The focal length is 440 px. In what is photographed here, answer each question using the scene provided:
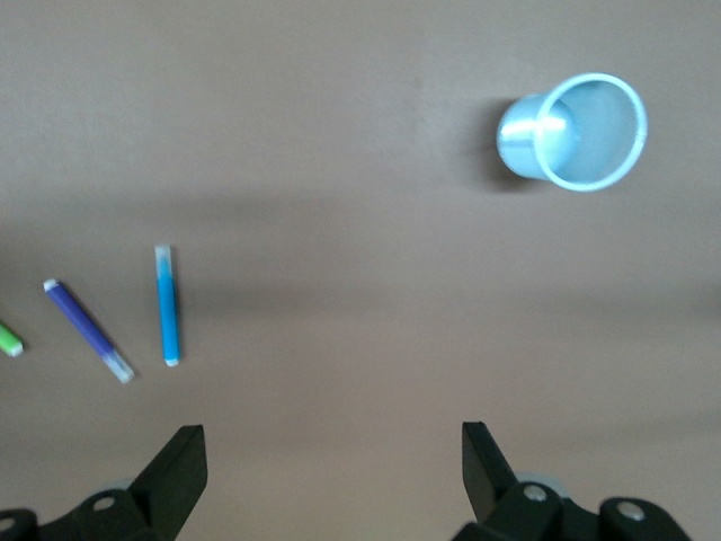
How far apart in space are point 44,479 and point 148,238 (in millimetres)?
338

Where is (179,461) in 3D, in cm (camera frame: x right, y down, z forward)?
(-5.4, 5.6, 12.7)

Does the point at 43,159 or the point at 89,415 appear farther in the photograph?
the point at 89,415

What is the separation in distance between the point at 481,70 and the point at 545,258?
20.4cm

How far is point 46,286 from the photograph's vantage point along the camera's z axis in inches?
17.91

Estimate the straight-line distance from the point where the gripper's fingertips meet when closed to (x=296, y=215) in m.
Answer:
0.317

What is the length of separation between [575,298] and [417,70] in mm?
294

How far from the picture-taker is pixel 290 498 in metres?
0.539

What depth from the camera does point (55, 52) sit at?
0.410 m

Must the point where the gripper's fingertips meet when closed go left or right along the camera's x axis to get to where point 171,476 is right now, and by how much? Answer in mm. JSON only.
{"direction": "left", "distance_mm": 43}

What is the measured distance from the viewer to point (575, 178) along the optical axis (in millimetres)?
389

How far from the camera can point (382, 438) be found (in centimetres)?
52.0

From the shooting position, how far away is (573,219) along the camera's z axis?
458mm

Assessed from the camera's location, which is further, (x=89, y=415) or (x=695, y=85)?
(x=89, y=415)

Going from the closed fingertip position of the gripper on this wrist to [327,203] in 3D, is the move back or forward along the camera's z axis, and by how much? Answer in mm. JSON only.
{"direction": "forward", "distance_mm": 286}

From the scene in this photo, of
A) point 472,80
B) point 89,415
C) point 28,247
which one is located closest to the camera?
point 472,80

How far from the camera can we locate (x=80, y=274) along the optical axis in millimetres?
464

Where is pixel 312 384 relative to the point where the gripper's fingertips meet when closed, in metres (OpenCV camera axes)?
(-0.047, 0.070, 0.337)

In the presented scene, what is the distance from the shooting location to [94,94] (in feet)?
1.377

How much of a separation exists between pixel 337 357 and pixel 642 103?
41.1 centimetres

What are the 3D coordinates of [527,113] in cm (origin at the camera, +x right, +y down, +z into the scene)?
(13.9, -13.4, 36.5)

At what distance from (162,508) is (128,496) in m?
0.016

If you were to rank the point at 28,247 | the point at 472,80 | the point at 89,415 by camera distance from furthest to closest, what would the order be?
the point at 89,415 → the point at 28,247 → the point at 472,80

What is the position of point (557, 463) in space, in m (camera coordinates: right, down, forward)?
(0.238, 0.235, 0.531)

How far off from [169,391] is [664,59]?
2.052 feet

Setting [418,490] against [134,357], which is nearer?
[134,357]

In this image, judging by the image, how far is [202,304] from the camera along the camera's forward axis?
1.557 feet
